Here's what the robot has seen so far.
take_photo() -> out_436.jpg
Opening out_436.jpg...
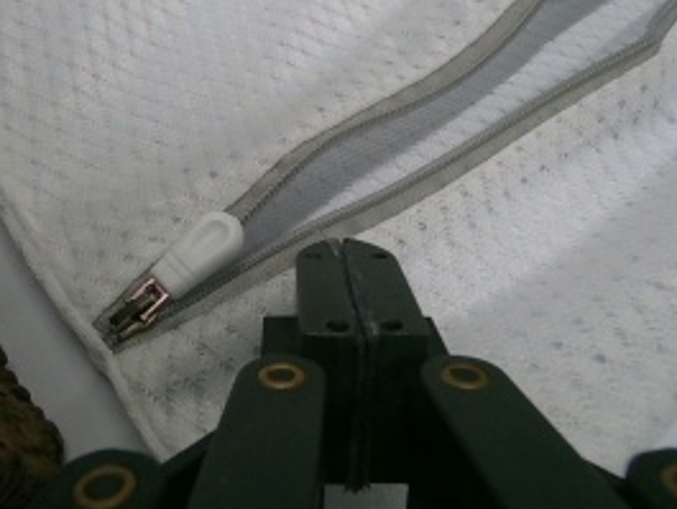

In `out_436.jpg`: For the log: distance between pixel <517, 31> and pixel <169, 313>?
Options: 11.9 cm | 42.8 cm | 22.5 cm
11.9 cm
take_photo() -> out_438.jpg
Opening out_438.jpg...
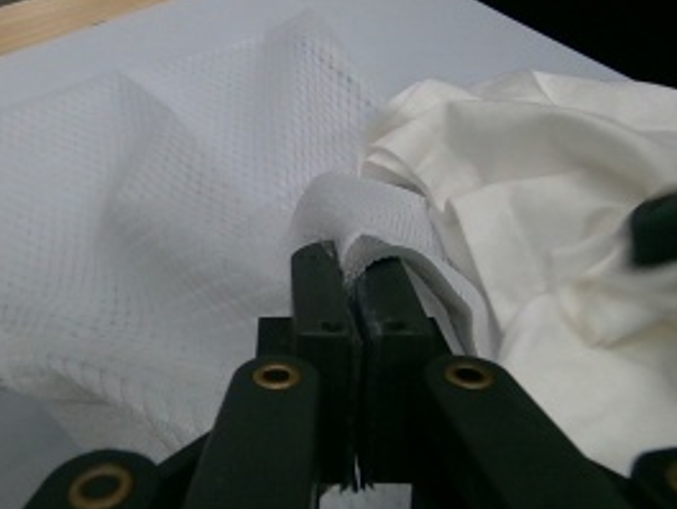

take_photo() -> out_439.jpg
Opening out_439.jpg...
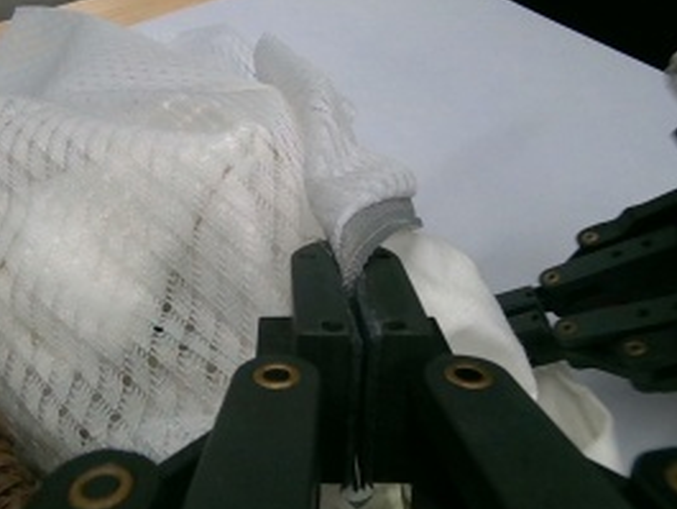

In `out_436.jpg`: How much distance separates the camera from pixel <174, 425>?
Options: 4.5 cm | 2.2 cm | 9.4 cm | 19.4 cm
9.4 cm
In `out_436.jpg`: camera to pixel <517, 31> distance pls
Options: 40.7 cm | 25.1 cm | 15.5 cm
15.5 cm
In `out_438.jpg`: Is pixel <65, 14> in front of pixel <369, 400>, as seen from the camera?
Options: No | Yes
No
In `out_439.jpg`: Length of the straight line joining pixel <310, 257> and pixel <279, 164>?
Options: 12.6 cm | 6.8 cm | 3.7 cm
3.7 cm
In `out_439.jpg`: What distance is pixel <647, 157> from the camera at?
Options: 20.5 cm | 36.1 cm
36.1 cm
